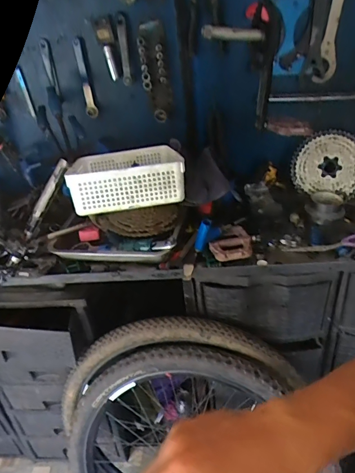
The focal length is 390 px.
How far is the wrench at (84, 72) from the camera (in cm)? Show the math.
Opposite edges: (75, 37), (94, 118)
True size parallel to the image plane ≈ 22.1 cm
Size in pixels = √((94 - 75)² + (118 - 37)²) = 83 px
Distance from the camera = focal length × true size / size in pixels = 390 × 22.1 / 83 = 103.8 cm
